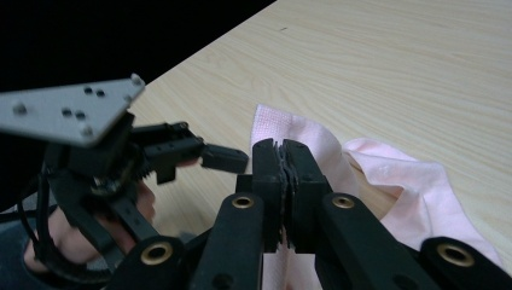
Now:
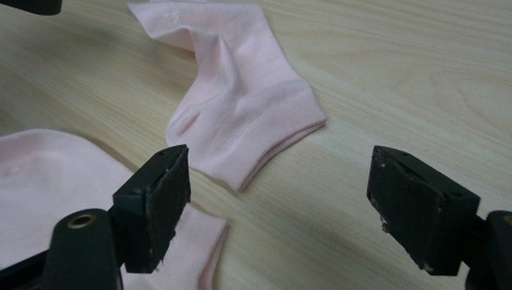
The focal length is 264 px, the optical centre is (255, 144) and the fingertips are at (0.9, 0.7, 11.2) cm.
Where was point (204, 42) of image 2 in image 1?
[409, 197]
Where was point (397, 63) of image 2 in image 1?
out of view
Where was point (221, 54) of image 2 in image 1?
[418, 206]
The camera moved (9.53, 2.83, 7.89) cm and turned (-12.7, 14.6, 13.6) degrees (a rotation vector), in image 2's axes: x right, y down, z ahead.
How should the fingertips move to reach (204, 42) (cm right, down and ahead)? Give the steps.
Match in image 1: (409, 197)
Lens distortion: small
Corrected for the turn = (409, 197) rotated by (12.7, -14.6, -13.6) degrees = (329, 110)
Parallax in x = 329 - 204 = 125 px
Pixels from centre = 329 - 255 = 74 px
Depth = (focal length * move right - pixels from centre * move ahead) / parallax = (264 * 9.53 - 74 * 7.89) / 125 = (2515.92 - 583.86) / 125 = 1932.06 / 125 = 15.5 cm
Right of the camera = (x - centre x) * depth / focal length = (204 - 255) * 15.5 / 264 = -3.0 cm
Down from the camera = (y - centre y) * depth / focal length = (42 - 144) * 15.5 / 264 = -6.0 cm
Offset = (right, down, depth) - fingertips = (-3.0, -6.0, 15.5) - (0.9, 0.7, 11.2) = (-3.9, -6.7, 4.3) cm
Between the fingers? no
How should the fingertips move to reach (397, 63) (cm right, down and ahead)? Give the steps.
Match in image 1: out of view, so can't triangulate
Depth ≈ 15.9 cm
Right of the camera ≈ 8.7 cm
Down from the camera ≈ -5.0 cm
Offset = (right, down, depth) - fingertips = (8.7, -5.0, 15.9) - (0.9, 0.7, 11.2) = (7.8, -5.7, 4.7) cm
Between the fingers? no
